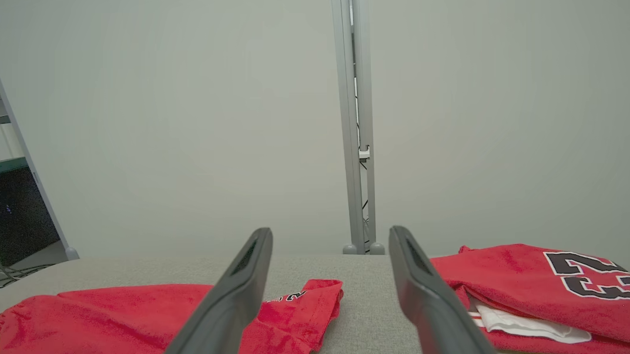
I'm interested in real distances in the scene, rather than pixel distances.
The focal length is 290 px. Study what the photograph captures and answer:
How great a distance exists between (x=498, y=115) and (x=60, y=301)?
30.12 inches

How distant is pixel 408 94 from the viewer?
0.647 m

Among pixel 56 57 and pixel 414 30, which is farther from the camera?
pixel 56 57

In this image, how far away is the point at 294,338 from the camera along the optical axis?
0.245 m

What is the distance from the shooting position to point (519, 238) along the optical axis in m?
0.664

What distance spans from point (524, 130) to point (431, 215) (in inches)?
10.53

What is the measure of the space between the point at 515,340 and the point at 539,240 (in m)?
0.552

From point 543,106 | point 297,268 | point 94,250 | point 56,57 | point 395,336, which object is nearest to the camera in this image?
point 395,336

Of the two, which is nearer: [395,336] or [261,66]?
[395,336]

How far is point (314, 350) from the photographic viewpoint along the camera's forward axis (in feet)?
0.850

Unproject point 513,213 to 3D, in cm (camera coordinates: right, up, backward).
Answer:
(47.0, -8.5, -65.4)

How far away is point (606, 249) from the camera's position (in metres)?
0.621

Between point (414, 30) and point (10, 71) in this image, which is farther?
point (10, 71)

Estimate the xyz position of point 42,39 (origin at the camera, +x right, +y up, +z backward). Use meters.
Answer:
(-0.707, 0.356, -0.784)

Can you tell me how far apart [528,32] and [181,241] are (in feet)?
3.268

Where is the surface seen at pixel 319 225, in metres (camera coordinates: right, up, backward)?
(0.013, -0.130, -0.764)

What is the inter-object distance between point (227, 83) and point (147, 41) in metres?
0.217

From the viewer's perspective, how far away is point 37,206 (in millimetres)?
1616

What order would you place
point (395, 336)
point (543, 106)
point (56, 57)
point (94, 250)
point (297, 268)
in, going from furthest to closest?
point (94, 250) → point (56, 57) → point (543, 106) → point (297, 268) → point (395, 336)

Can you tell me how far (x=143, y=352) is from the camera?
0.759 ft

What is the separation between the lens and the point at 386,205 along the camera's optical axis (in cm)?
72.2

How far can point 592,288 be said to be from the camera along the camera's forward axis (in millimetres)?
259

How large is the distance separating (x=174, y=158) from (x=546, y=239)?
0.967 metres
